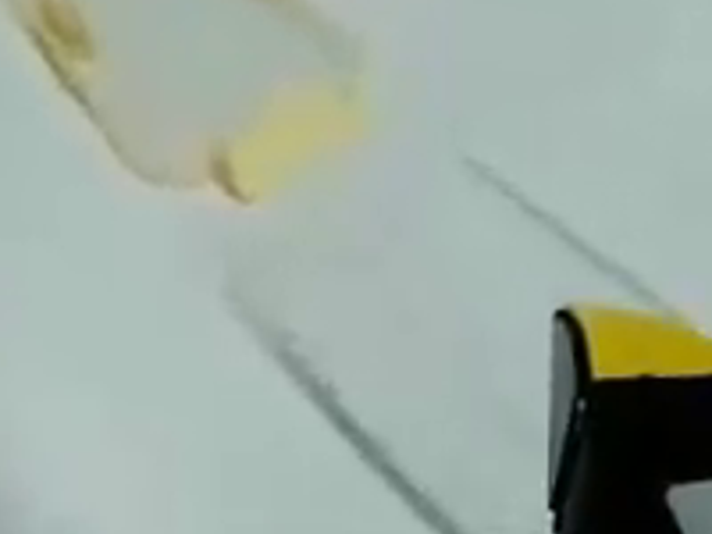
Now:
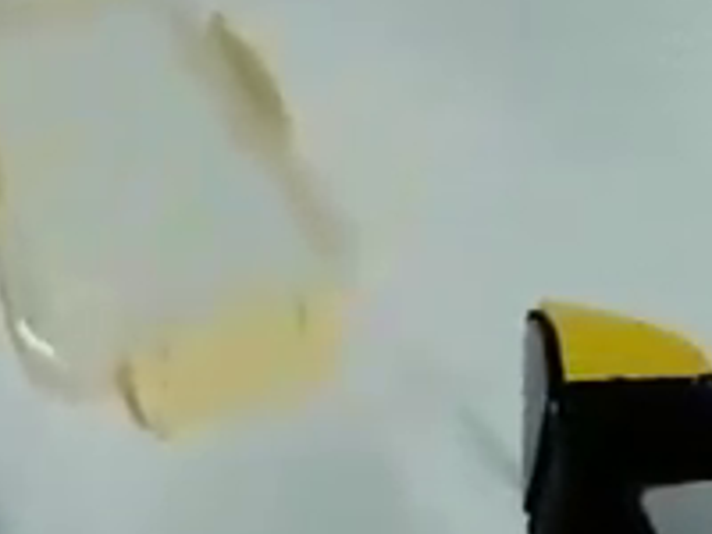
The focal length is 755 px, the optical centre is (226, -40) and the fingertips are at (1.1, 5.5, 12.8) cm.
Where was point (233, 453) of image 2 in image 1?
[307, 204]
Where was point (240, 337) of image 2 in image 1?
[294, 127]
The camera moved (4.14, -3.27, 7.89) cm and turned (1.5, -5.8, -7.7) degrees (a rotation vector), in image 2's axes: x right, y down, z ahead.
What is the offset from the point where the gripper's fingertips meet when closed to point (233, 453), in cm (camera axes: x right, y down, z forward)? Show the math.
Same point in image 1: (307, 204)
Lens distortion: too large to triangulate
Depth by eye ≈ 16.7 cm
Right of the camera ≈ 0.2 cm
Down from the camera ≈ 12.9 cm
Offset = (right, down, depth) − fingertips = (0.2, 12.9, 16.7) − (1.1, 5.5, 12.8) = (-0.9, 7.4, 3.9) cm
Would the fingertips close on that exact spot? no
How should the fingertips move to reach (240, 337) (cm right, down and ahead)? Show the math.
Same point in image 1: (294, 127)
Lens distortion: too large to triangulate
Depth by eye ≈ 19.9 cm
Right of the camera ≈ 0.4 cm
Down from the camera ≈ 10.9 cm
Offset = (right, down, depth) − fingertips = (0.4, 10.9, 19.9) − (1.1, 5.5, 12.8) = (-0.7, 5.4, 7.1) cm
Would the fingertips close on that exact spot? no
